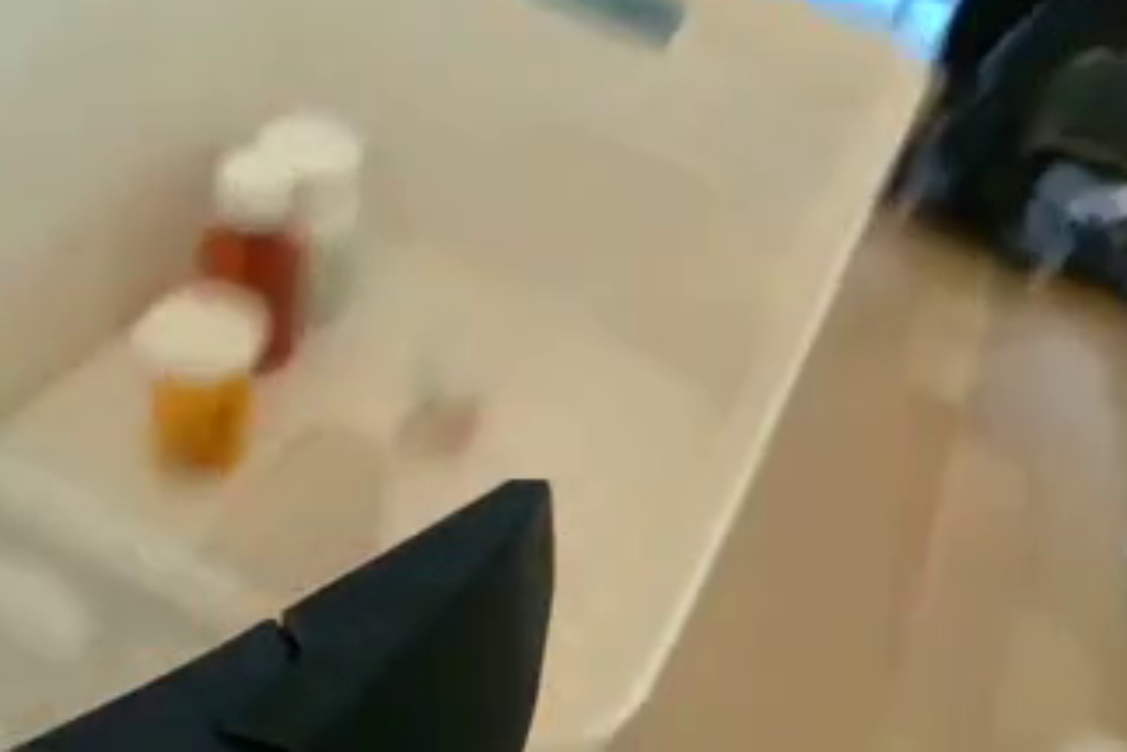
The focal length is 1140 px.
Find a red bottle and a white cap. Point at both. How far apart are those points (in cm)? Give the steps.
Red bottle: at (257, 250), depth: about 48.2 cm
White cap: at (201, 330), depth: about 44.7 cm
Difference across the image: about 3.6 cm
Depth difference = 48.2 - 44.7 = 3.5 cm
Distance = sqrt(difference across the image^2 + depth difference^2) = sqrt(3.6^2 + 3.5^2) = 5.0 cm
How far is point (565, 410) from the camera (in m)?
0.563
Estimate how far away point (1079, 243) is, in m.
0.804
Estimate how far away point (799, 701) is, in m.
0.481
